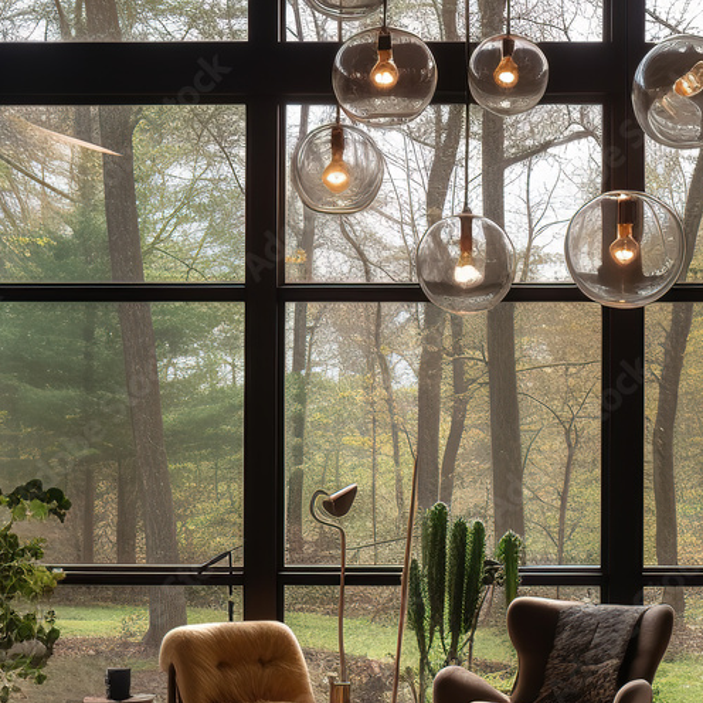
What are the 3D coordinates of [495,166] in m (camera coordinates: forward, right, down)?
(5.98, 0.74, -0.94)

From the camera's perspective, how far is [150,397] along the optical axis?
603cm

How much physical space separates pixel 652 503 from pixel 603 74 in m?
2.17

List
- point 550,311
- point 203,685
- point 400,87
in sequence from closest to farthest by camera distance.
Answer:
point 400,87, point 203,685, point 550,311

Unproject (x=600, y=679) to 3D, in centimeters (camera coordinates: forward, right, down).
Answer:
(489, 107, 141)

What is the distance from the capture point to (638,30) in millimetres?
5883

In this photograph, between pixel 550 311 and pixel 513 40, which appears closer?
pixel 513 40

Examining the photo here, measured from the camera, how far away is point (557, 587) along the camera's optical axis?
5.78 meters

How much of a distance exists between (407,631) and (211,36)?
318 centimetres

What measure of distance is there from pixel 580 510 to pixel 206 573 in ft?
6.29

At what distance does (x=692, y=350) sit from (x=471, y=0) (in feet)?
6.94

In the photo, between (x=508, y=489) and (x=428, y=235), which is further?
(x=508, y=489)

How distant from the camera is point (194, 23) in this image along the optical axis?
614 centimetres

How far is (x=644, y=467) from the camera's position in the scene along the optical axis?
575cm

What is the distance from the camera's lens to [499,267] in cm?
276

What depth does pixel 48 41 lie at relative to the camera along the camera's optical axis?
6169mm

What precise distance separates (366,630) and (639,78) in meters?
3.86

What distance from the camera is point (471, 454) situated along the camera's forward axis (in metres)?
5.86

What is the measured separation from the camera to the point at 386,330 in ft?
19.5

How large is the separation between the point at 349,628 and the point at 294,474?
83 cm

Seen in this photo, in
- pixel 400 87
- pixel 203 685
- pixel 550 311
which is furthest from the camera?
pixel 550 311

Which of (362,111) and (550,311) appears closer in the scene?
(362,111)

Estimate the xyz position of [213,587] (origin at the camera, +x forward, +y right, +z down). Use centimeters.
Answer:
(591, -69, 119)
